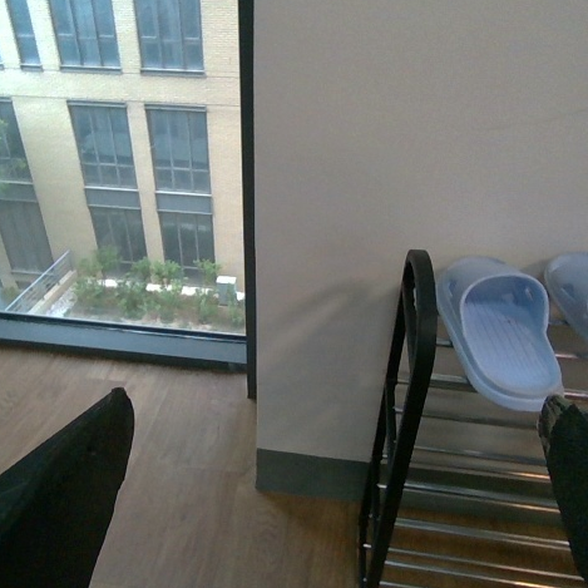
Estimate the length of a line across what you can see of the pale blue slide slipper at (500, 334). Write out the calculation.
Actual size ≈ 9.1 cm
Opposite edges: (453, 342), (545, 327)
Size in the image = √((545 - 453)² + (342 - 327)²) = 93 px
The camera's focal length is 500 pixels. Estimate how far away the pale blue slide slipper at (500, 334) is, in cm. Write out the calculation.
Depth = focal length · actual size / size in the image = 500 · 9.1 / 93 = 48.9 cm
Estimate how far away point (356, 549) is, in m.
0.85
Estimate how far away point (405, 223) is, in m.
0.56
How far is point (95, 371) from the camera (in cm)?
123.7
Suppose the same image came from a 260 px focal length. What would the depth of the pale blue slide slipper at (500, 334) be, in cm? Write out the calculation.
Depth = focal length · actual size / size in the image = 260 · 9.1 / 93 = 25.4 cm
